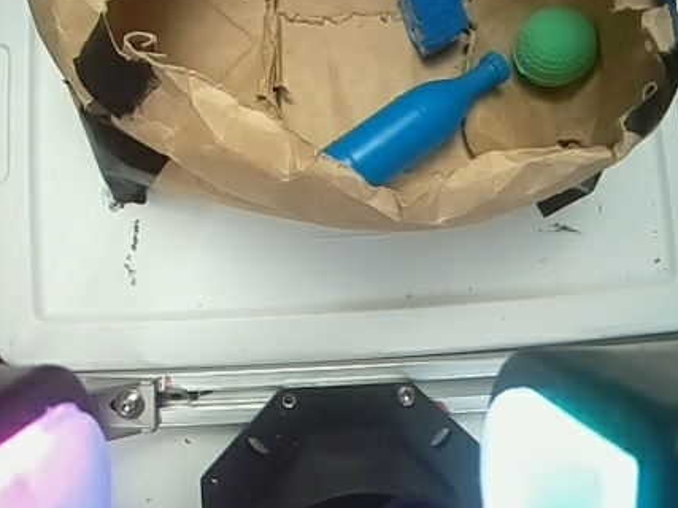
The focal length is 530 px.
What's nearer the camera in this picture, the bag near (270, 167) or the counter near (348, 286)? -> the bag
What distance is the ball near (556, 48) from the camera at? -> approx. 0.267 meters
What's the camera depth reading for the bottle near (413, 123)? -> approx. 0.260 meters
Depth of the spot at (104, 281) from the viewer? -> approx. 0.283 meters
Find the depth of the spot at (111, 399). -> approx. 0.272 meters
